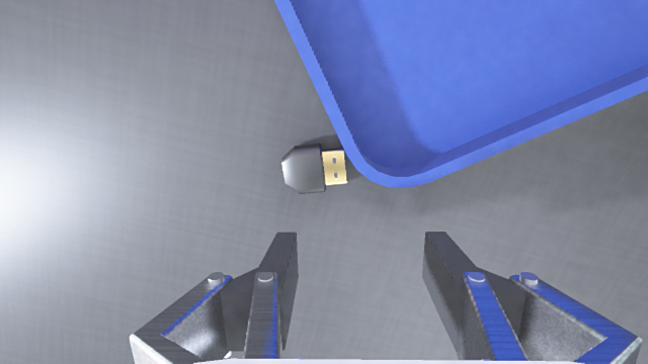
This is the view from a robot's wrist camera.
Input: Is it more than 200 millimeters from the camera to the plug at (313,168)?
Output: no
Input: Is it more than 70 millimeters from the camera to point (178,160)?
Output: yes
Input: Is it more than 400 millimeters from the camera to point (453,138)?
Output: no
